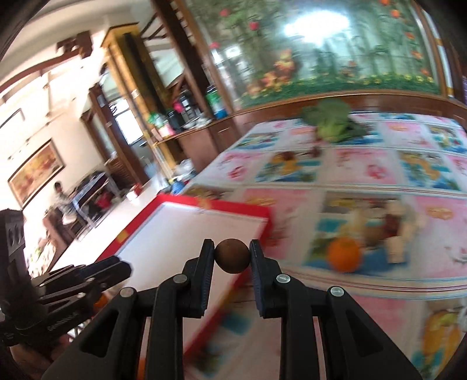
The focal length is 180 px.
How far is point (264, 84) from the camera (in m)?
1.15
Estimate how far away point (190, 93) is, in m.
1.62
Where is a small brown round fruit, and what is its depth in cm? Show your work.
Pixel: (231, 252)
Edge pixels: (221, 241), (244, 270)
Span in the image = sqrt((244 - 221)^2 + (270 - 241)^2) = 37 px
Physical span ≈ 2.3 cm
Distance = focal length * physical span / span in the image = 180 * 2.3 / 37 = 11.2 cm
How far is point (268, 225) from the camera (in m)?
0.22
